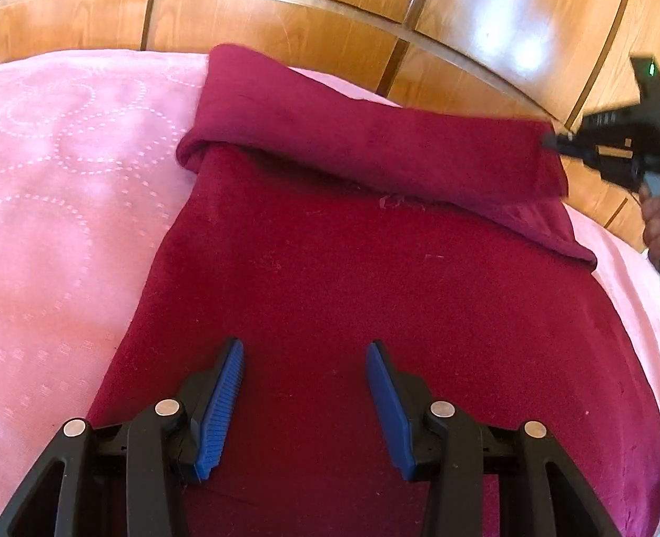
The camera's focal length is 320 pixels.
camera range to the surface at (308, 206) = 18 cm
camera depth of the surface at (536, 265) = 23 cm
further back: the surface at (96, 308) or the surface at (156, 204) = the surface at (156, 204)
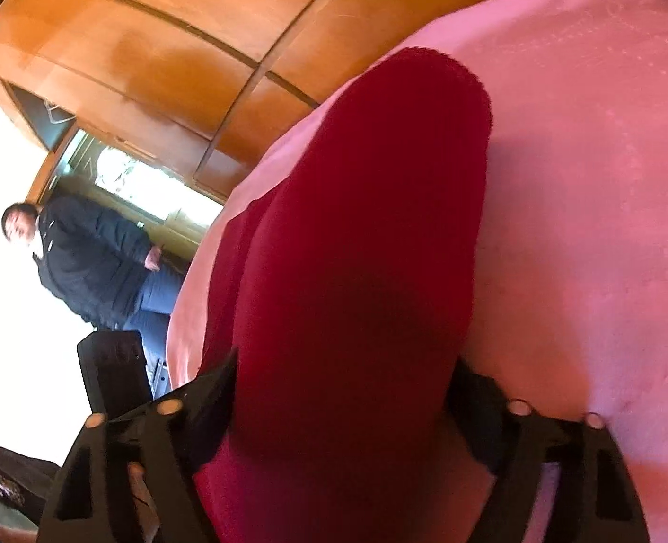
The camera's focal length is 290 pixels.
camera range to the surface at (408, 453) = 8 cm
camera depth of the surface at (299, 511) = 7 cm
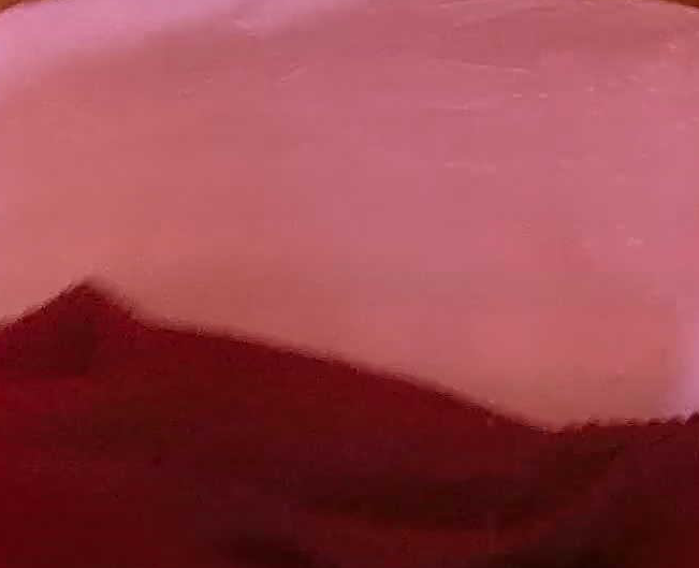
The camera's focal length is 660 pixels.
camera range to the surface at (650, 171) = 18 cm
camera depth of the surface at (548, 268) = 16 cm
